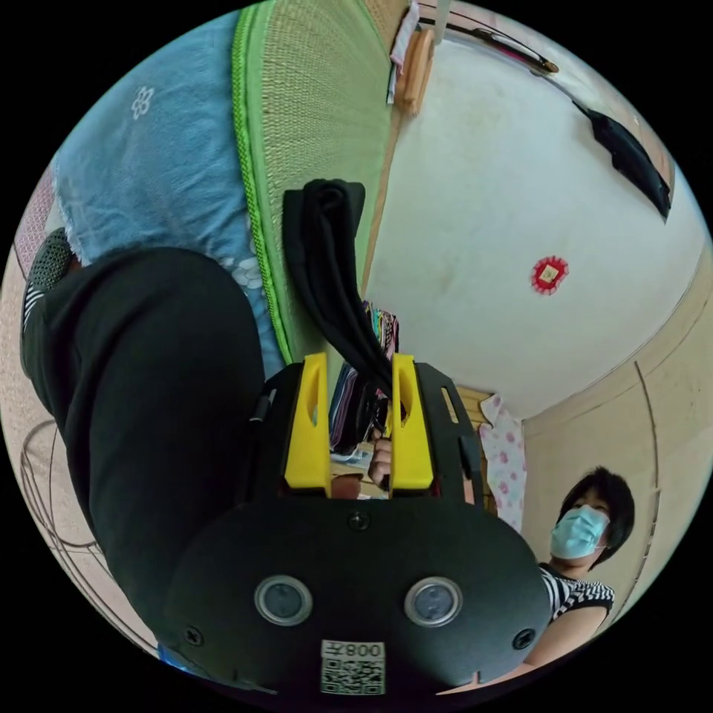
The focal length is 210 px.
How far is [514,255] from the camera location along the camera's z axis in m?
1.062

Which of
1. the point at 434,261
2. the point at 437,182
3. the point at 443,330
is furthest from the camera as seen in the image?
the point at 443,330

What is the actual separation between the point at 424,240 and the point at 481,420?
2.141m

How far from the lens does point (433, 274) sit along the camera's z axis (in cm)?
132.9

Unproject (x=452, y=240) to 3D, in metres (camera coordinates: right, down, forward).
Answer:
(0.596, -0.776, 1.101)

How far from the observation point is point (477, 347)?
1820 mm

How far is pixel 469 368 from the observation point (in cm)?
210.8

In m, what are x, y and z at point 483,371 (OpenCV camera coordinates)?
(1.397, 0.089, 2.087)

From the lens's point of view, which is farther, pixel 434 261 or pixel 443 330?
pixel 443 330

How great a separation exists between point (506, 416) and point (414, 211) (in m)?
2.649

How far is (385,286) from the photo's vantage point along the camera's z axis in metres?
1.496

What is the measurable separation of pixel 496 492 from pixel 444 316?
2.009 m

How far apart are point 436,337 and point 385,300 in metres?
0.616

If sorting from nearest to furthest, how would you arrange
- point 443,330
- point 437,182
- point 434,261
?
point 437,182, point 434,261, point 443,330

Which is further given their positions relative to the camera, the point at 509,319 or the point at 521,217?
the point at 509,319

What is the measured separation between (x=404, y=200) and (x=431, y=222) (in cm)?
21.0

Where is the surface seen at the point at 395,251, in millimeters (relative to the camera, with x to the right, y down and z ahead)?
(247, -736, 1245)

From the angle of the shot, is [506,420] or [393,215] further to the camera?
[506,420]

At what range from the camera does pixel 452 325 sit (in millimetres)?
1682

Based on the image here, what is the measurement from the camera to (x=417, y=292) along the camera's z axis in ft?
4.877

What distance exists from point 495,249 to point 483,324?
67.6cm

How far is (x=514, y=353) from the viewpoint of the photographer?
5.796 ft

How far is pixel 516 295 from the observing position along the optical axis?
1290 millimetres
